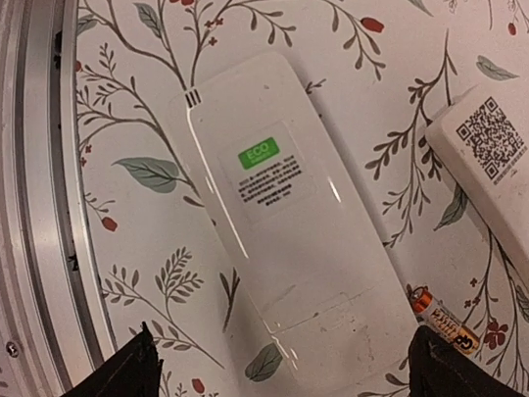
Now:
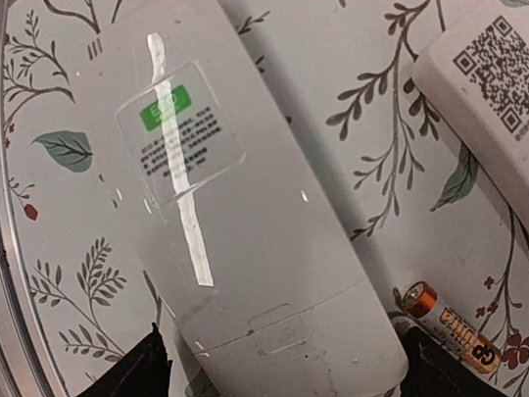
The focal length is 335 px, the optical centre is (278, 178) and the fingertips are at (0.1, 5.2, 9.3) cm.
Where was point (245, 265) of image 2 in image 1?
[313, 266]
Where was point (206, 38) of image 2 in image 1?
[287, 103]
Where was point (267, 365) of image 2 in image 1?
[326, 338]
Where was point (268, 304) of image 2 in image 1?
[330, 293]
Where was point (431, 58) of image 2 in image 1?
[441, 128]
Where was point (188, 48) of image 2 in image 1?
[276, 109]
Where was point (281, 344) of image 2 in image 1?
[337, 322]
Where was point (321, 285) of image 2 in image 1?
[366, 280]
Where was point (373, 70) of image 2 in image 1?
[398, 129]
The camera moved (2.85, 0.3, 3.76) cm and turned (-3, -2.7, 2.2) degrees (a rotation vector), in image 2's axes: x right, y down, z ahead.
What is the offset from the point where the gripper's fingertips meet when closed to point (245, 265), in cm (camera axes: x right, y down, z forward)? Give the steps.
In image 1: (313, 266)
Lens distortion: small
Corrected for the turn = (313, 266) rotated by (3, 2.7, -2.2) degrees = (332, 246)
Shift in x = 332 − 245 = 87 px
Pixels from centre = 332 − 278 = 54 px
Depth = (focal length × move right − pixels from centre × move ahead) ÷ shift = (335 × 2.85 − 54 × 3.76) ÷ 87 = (954.75 − 203.04) ÷ 87 = 751.71 ÷ 87 = 8.6 cm
Right of the camera = (x − centre x) × depth ÷ focal length = (245 − 278) × 8.6 ÷ 335 = -0.8 cm
Down from the camera = (y − centre y) × depth ÷ focal length = (265 − 178) × 8.6 ÷ 335 = 2.2 cm
Offset = (right, down, depth) − fingertips = (-0.8, 2.2, 8.6) − (0.1, 5.2, 9.3) = (-0.9, -3.0, -0.7) cm
Is that point where the fingertips would close? no
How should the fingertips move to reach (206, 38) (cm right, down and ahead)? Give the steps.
In image 1: (287, 103)
Lens distortion: noticeable, but triangulation still works here
Corrected for the turn = (287, 103) rotated by (3, 2.7, -2.2) degrees = (300, 84)
Shift in x = 300 − 206 = 94 px
Pixels from centre = 300 − 278 = 22 px
Depth = (focal length × move right − pixels from centre × move ahead) ÷ shift = (335 × 2.85 − 22 × 3.76) ÷ 94 = (954.75 − 82.72) ÷ 94 = 872.03 ÷ 94 = 9.3 cm
Right of the camera ≈ -2.2 cm
Down from the camera ≈ -4.2 cm
Offset = (right, down, depth) − fingertips = (-2.2, -4.2, 9.3) − (0.1, 5.2, 9.3) = (-2.3, -9.4, 0.0) cm
Is that point where the fingertips would close? no
